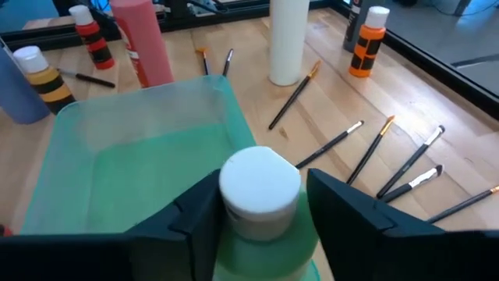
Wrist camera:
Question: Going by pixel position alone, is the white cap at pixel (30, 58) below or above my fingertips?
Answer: above

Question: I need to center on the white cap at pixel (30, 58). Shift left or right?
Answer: left

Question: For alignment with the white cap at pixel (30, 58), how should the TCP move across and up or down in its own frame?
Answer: left 265 millimetres, up 39 millimetres

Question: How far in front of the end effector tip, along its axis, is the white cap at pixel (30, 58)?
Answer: 210 millimetres

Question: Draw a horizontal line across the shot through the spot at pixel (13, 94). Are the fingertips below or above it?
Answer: below

